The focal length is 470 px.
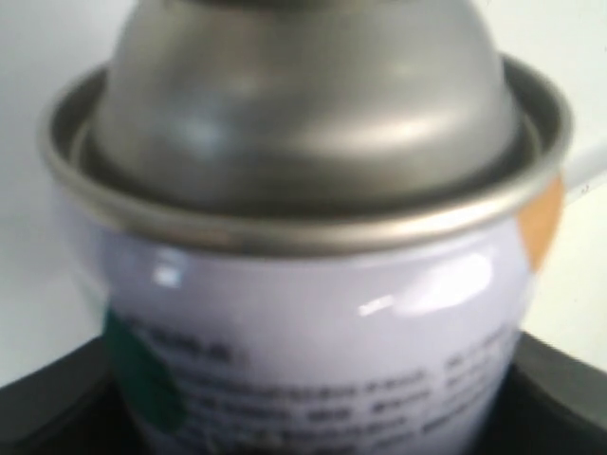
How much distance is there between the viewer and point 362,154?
0.634 feet

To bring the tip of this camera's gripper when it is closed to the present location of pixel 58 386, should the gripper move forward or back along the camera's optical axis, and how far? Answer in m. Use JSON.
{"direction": "back", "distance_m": 0.048}

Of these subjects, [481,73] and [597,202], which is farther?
[597,202]

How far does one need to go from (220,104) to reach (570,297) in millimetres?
257

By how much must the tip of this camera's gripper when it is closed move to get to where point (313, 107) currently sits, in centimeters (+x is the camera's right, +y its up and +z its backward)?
(0.3, 7.3, -6.2)

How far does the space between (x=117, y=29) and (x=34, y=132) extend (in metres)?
0.04

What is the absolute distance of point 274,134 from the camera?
17.7 cm

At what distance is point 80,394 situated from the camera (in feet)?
0.23

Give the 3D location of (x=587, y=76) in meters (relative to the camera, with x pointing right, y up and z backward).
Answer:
(0.165, 0.076, -0.273)

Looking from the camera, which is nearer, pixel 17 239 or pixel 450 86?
pixel 17 239

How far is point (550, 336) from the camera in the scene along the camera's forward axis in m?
0.30

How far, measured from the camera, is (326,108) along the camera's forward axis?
7.25 inches

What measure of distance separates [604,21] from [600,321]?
0.642 ft

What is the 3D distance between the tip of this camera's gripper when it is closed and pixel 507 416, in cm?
5.3

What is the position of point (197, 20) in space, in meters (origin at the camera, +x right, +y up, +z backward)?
(-0.038, 0.067, -0.169)

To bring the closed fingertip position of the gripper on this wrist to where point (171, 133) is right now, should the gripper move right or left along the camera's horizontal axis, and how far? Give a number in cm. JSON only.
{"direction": "left", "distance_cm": 5.0}

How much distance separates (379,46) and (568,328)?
0.747ft

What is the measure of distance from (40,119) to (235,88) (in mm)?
64

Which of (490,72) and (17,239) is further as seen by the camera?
(490,72)

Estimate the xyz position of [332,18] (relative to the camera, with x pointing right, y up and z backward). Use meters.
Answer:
(0.012, 0.074, -0.184)

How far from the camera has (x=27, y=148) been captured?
14.3cm

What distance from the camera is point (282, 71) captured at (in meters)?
0.18

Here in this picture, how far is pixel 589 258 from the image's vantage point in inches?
12.05

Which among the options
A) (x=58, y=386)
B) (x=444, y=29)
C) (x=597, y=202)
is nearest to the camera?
(x=58, y=386)

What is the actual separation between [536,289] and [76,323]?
0.814ft

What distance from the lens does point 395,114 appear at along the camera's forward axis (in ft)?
0.67

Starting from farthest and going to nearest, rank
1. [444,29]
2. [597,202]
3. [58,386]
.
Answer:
[597,202] → [444,29] → [58,386]
